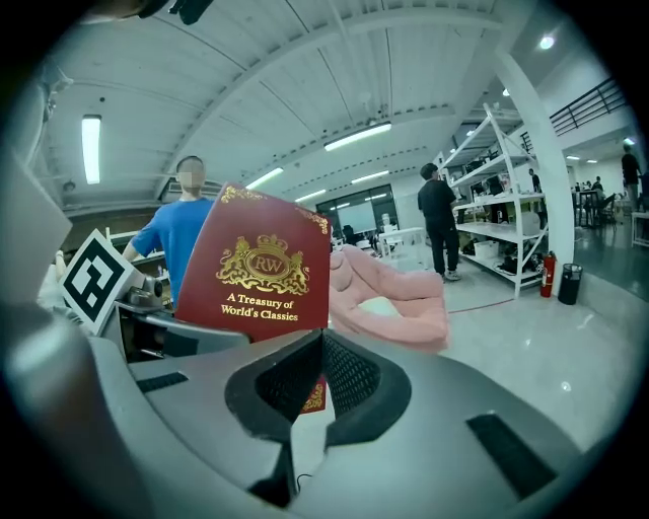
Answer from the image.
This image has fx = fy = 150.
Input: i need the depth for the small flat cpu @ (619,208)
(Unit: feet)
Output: not visible
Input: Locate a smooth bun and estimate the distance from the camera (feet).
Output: no smooth bun in this image
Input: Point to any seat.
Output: (395,295)
